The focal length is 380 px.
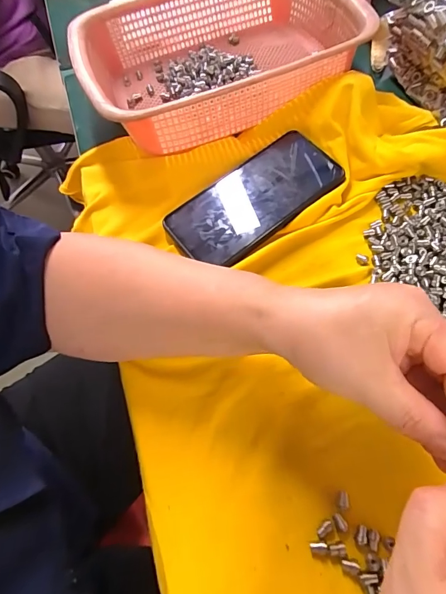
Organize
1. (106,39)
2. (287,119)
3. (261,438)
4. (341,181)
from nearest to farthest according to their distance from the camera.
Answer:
(261,438) → (341,181) → (287,119) → (106,39)

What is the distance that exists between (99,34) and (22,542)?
481mm

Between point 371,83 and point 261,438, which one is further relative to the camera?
point 371,83

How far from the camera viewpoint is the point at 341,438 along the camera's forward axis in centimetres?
25.9

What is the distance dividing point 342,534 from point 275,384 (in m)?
0.097

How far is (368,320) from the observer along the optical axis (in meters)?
0.183

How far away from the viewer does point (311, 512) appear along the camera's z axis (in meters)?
0.241

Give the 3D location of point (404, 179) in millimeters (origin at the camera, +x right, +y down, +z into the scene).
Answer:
(174, -112, 338)

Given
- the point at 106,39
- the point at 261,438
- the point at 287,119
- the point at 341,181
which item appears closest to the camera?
the point at 261,438

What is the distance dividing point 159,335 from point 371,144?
0.847 feet

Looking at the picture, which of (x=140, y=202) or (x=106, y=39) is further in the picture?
(x=106, y=39)

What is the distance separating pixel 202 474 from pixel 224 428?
0.031m

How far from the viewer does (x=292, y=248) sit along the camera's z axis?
330 mm

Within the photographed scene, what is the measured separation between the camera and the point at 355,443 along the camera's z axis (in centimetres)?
25.5

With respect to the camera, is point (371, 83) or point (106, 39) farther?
point (106, 39)

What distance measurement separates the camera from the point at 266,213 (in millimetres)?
336

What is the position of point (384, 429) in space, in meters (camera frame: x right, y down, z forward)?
(0.111, 0.088, 0.255)

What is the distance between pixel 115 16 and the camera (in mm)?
431

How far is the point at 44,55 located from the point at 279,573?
1146mm

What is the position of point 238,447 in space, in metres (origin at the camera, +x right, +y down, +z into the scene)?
(0.014, 0.099, 0.266)

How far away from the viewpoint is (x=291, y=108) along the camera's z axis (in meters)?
0.372

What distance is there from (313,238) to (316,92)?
0.496ft

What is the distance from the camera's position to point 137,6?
42.8cm
